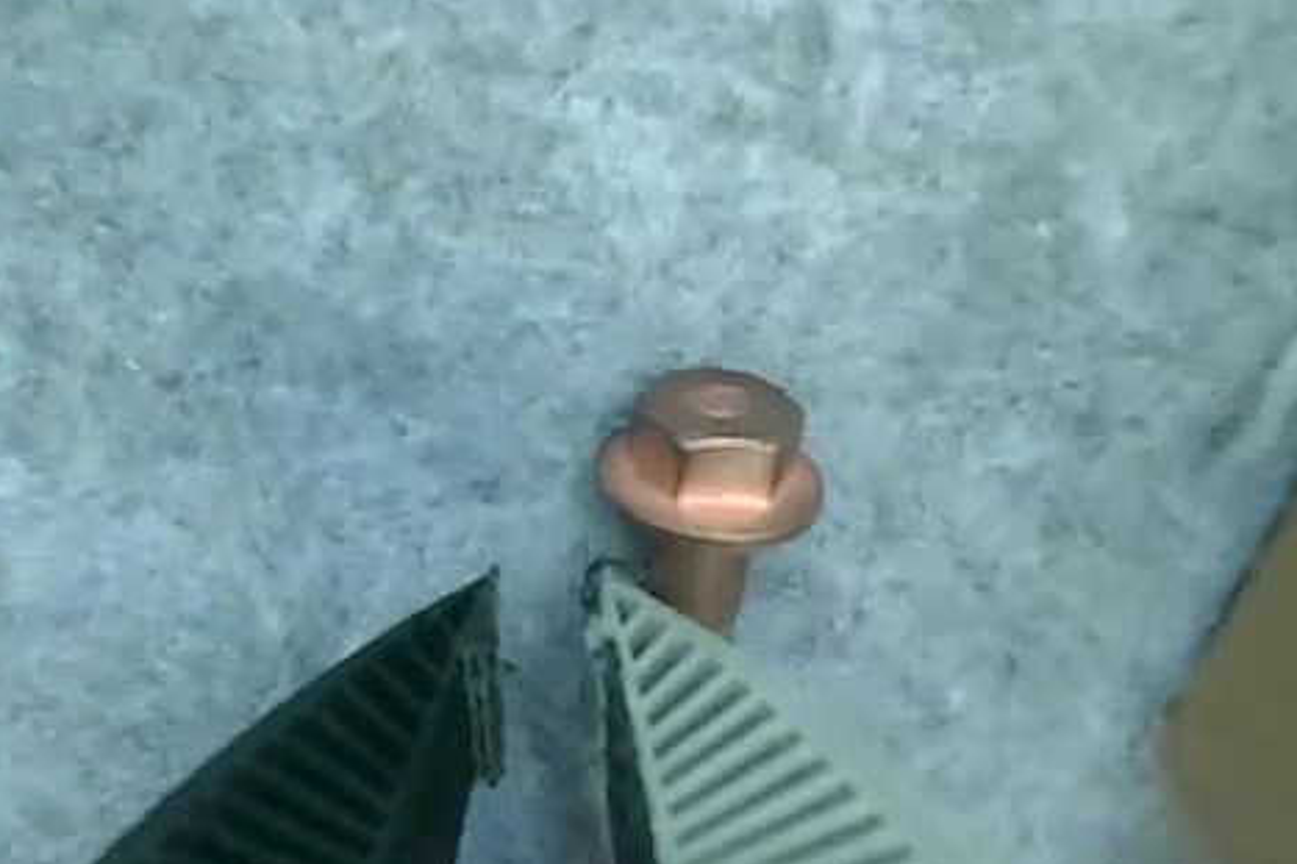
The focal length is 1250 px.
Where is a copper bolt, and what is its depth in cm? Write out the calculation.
Position in the image: (706, 470)
Endpoints: (630, 426), (781, 539)
Apparent span = √((781 - 630)² + (539 - 426)²) = 189 px
Actual span ≈ 1.7 cm
Distance = focal length · actual span / apparent span = 1250 · 1.7 / 189 = 11.2 cm
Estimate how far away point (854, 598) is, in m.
0.128
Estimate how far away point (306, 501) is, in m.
0.125
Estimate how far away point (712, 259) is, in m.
0.115
